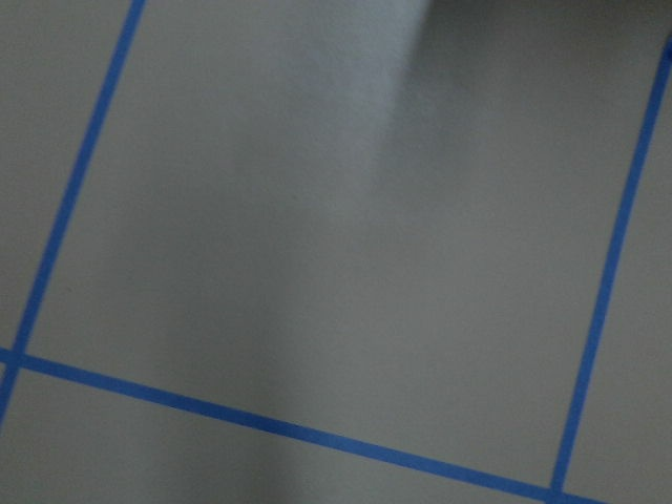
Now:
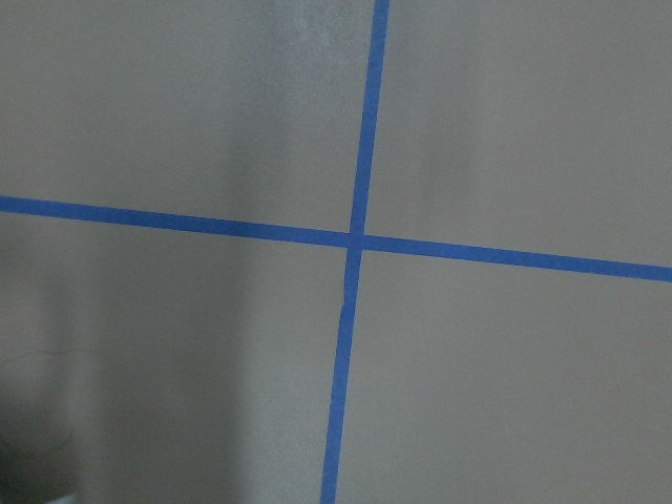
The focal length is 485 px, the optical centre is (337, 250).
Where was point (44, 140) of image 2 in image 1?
[308, 374]
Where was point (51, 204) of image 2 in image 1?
[305, 432]
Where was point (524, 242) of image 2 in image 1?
out of view
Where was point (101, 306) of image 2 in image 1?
out of view
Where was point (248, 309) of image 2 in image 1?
out of view
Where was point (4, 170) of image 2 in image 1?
[269, 396]
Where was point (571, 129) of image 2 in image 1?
out of view
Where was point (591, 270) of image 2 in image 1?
out of view
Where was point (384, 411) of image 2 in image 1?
out of view
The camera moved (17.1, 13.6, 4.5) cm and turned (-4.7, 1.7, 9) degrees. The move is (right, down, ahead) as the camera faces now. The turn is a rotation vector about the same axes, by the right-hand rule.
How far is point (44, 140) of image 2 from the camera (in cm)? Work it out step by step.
Same point in image 1: (308, 374)
Lens distortion: small
Without the rotation = (308, 374) rotated by (4.7, -1.7, -9) degrees = (311, 337)
Shift in x = 311 − 44 = 267 px
Pixels from centre = 311 − 337 = -26 px
Depth = (focal length × move right − pixels from centre × move ahead) / shift = (485 × 17.1 − (-26) × 4.5) / 267 = (8293.5 − (-117)) / 267 = 8410.5 / 267 = 31.5 cm
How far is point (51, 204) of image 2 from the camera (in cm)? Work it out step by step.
Same point in image 1: (305, 432)
Lens distortion: small
Without the rotation = (305, 432) rotated by (4.7, -1.7, -9) degrees = (317, 392)
Shift in x = 317 − 51 = 266 px
Pixels from centre = 317 − 337 = -20 px
Depth = (focal length × move right − pixels from centre × move ahead) / shift = (485 × 17.1 − (-20) × 4.5) / 266 = (8293.5 − (-90)) / 266 = 8383.5 / 266 = 31.5 cm
